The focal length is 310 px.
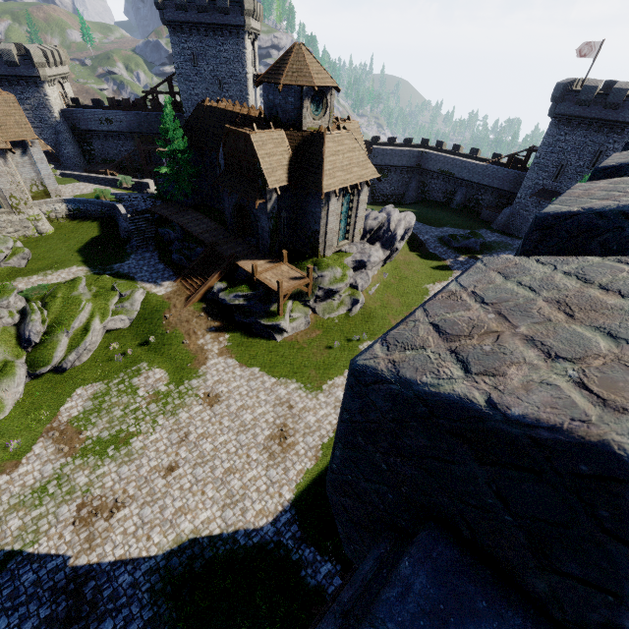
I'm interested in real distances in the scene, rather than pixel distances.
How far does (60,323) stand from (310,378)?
17559mm

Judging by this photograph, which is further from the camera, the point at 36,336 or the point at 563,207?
the point at 36,336

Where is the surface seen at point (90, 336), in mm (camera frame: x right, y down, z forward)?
(-15485, 1531, 21781)

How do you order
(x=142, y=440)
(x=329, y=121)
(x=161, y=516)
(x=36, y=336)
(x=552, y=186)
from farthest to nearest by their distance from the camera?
1. (x=552, y=186)
2. (x=329, y=121)
3. (x=36, y=336)
4. (x=142, y=440)
5. (x=161, y=516)

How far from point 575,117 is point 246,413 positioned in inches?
1816

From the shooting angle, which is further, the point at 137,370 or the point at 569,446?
the point at 137,370

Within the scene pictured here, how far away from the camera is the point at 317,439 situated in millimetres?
18609

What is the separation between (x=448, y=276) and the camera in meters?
34.0

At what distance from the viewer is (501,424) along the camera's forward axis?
0.85 metres

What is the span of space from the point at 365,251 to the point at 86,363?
76.7 ft

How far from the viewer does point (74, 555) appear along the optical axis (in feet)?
45.3

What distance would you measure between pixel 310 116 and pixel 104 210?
77.8ft

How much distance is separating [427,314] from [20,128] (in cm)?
4328

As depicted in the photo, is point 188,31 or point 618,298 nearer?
point 618,298

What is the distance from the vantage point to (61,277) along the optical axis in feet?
85.3

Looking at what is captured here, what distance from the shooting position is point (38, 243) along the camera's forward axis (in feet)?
99.9

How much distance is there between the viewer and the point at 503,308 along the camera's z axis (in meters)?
1.34

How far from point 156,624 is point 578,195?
18807 mm

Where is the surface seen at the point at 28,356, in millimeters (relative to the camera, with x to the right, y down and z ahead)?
(-18873, 2752, 20719)

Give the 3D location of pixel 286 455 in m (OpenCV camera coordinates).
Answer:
(-1.58, 7.97, 17.78)

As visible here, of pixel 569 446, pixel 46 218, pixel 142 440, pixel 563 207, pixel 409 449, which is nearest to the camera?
pixel 569 446

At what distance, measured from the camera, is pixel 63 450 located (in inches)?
677

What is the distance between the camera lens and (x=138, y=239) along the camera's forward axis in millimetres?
30859
